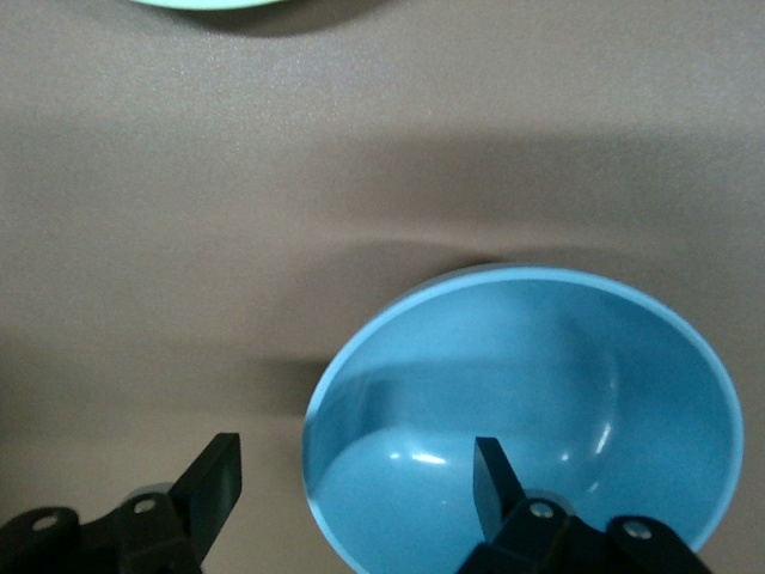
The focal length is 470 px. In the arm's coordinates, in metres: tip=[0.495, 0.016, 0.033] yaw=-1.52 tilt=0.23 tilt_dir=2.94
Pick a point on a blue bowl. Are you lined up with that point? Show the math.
Blue bowl: pixel (606, 401)
Spot straight below the gripper: (362, 436)
Error right in the picture: about 0.095 m
Error up in the picture: about 0.013 m
Picture right, in the arm's axes = (cos(yaw), sin(yaw)) = (cos(-1.52), sin(-1.52)) = (0.051, -0.999)
Picture up, in the arm's axes = (-sin(yaw), cos(yaw)) = (0.999, 0.051)
Move = error right * picture right + error up * picture up = 0.095 * (0.051, -0.999) + 0.013 * (0.999, 0.051) = (0.018, -0.094) m
Target = tip + move = (0.495, 0.016) + (0.018, -0.094) = (0.513, -0.078) m
Distance to move = sqrt(0.018^2 + (-0.094)^2) = 0.096 m
Lined up (within 0.02 m)? 0.096 >= 0.02, so no
